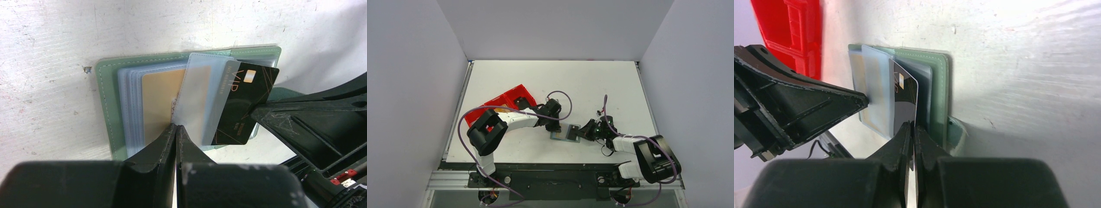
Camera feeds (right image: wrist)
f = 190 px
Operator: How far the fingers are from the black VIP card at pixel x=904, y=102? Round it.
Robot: Straight-line range from the fingertips to the black VIP card at pixel x=904, y=102: 0.02 m.
